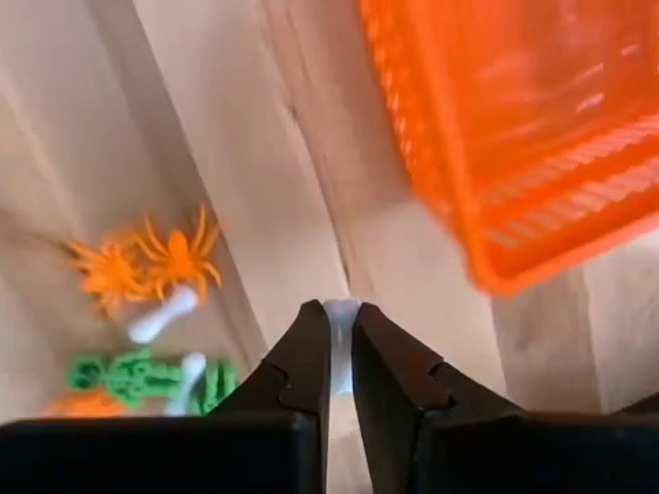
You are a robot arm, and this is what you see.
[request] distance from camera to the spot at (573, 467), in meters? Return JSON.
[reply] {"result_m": 0.037}
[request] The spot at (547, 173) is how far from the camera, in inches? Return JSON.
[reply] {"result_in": 6.1}
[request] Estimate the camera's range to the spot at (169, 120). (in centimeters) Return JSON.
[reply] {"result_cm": 13.2}
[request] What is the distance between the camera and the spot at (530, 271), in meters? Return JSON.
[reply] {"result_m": 0.112}
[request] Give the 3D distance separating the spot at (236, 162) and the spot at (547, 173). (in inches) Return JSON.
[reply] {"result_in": 4.1}
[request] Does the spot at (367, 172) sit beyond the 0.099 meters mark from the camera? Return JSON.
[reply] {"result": true}
